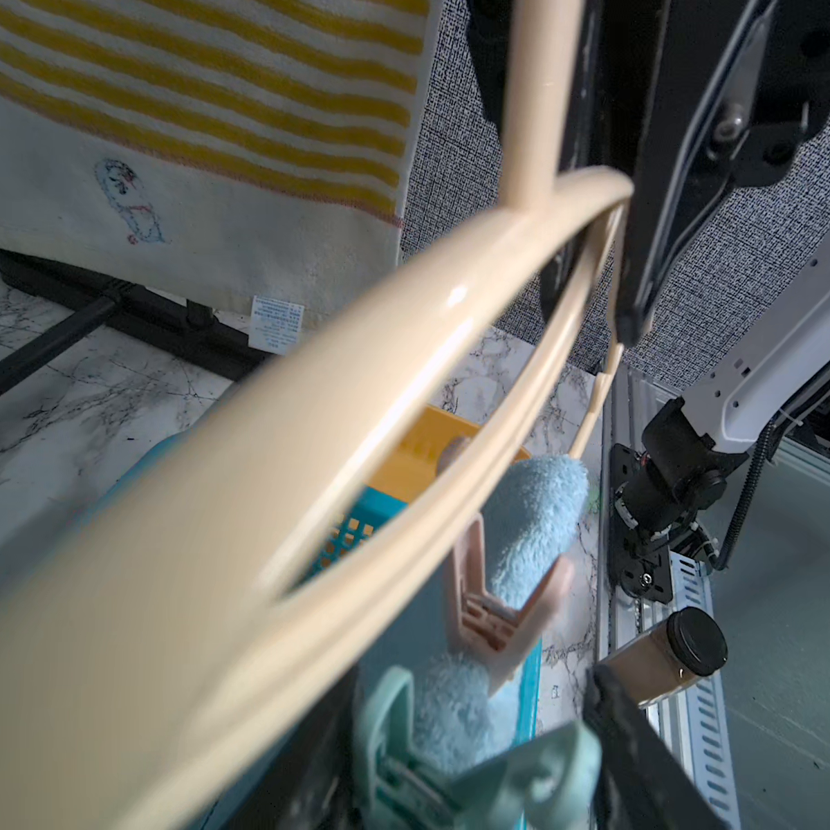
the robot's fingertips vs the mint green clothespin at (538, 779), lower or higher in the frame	higher
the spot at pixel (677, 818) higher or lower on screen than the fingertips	lower
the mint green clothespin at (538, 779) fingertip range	1.1 inches
